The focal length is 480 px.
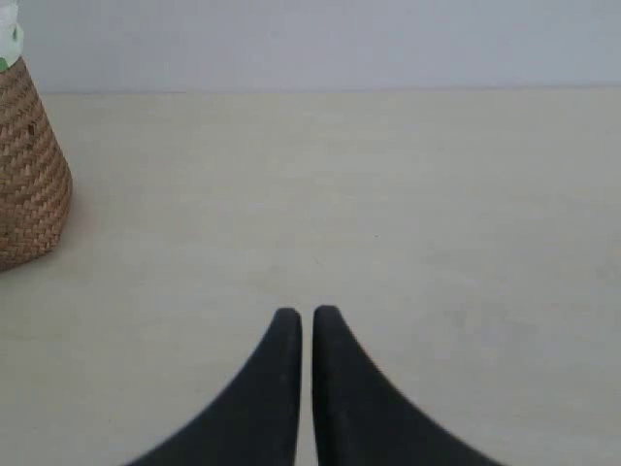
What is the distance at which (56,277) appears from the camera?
0.42m

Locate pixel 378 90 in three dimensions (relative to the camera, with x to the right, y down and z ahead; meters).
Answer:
(0.096, -0.168, 0.657)

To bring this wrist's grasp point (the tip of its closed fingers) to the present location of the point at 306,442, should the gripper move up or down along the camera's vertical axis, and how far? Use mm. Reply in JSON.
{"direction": "down", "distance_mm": 101}

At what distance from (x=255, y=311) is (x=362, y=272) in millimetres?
90

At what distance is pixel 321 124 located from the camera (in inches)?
23.61

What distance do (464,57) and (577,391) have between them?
1.454ft

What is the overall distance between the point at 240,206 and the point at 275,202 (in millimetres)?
35

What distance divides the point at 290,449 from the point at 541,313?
1.038 ft

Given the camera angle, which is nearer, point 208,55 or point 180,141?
point 180,141

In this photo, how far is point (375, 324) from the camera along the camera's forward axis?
1.115 feet

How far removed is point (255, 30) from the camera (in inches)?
25.25

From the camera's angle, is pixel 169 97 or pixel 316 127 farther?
pixel 169 97

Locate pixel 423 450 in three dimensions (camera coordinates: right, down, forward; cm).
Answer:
(1.5, 3.1, 6.2)

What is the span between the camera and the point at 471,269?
0.37 m

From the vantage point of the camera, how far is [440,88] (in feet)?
2.10

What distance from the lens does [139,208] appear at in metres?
0.49

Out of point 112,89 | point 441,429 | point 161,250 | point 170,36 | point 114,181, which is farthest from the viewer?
point 112,89

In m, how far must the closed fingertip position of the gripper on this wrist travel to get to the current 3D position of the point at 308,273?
0.27

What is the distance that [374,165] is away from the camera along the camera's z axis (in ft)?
1.67

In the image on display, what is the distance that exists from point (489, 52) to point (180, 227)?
0.43 meters

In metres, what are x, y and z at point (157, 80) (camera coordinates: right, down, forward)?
(-0.226, -0.199, 0.718)

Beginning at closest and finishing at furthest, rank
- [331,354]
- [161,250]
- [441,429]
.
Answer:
[441,429], [331,354], [161,250]

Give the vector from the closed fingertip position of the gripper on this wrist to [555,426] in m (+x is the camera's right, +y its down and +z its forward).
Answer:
(0.139, 0.088, 0.150)

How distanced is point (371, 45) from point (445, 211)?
0.29 m

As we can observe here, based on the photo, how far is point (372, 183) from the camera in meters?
0.48

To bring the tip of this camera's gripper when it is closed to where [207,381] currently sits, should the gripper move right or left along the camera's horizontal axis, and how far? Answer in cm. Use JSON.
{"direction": "left", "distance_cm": 6.7}
